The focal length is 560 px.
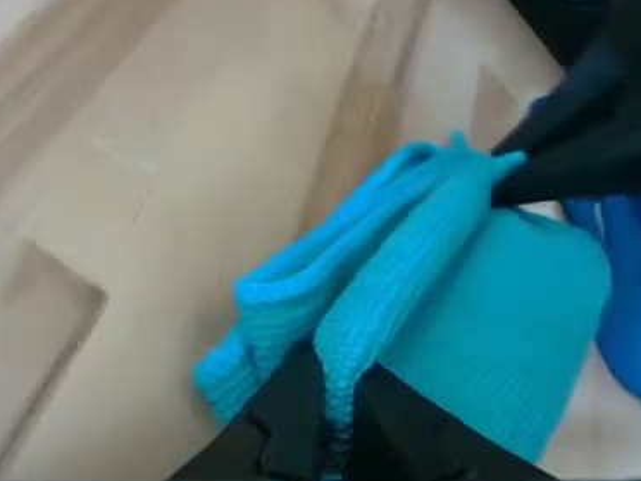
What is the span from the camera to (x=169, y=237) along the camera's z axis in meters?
0.106

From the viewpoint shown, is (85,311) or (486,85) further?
(486,85)

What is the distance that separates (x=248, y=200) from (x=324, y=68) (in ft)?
0.191

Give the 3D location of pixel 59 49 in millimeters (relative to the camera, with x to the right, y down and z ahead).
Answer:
(-51, -37, 106)

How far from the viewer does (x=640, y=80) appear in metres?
0.186

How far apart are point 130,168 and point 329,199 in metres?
0.054

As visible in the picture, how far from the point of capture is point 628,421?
22.0cm

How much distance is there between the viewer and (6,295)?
82 mm

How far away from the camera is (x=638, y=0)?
0.192 metres

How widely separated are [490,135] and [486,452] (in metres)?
0.176

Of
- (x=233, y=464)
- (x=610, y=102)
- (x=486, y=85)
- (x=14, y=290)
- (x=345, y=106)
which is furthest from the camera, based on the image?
(x=486, y=85)

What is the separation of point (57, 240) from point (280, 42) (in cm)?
8.8

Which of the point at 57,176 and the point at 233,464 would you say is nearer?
the point at 233,464

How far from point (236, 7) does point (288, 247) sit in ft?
0.218

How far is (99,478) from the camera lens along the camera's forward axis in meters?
0.082

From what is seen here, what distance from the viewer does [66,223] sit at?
0.093 meters

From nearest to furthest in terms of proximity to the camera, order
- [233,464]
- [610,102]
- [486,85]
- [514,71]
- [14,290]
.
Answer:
[233,464] → [14,290] → [610,102] → [486,85] → [514,71]

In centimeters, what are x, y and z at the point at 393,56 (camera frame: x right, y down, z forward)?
(2.4, -6.1, 19.2)

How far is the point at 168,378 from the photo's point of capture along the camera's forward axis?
0.095 meters

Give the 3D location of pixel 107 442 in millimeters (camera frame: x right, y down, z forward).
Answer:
(-34, 32, 84)

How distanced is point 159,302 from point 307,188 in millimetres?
53

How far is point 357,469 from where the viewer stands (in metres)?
0.081

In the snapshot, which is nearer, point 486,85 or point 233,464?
point 233,464
